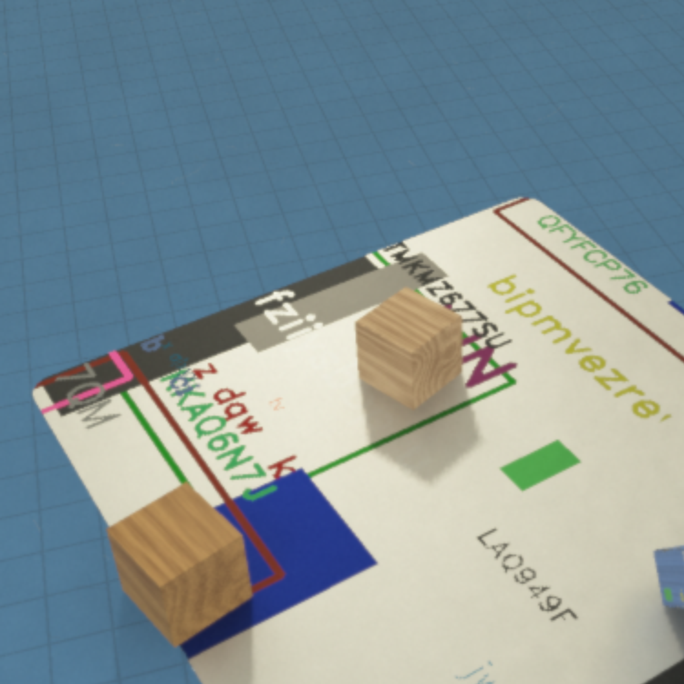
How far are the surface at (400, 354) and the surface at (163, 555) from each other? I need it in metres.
~0.109 metres
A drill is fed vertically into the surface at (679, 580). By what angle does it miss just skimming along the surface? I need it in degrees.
~0°
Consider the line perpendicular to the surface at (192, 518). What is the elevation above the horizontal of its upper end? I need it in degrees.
~90°
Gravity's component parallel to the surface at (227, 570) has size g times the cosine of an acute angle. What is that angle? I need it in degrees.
~0°
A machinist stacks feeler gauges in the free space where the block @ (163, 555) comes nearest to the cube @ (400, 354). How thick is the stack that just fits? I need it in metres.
~0.086 metres
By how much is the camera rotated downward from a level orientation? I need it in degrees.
~39°
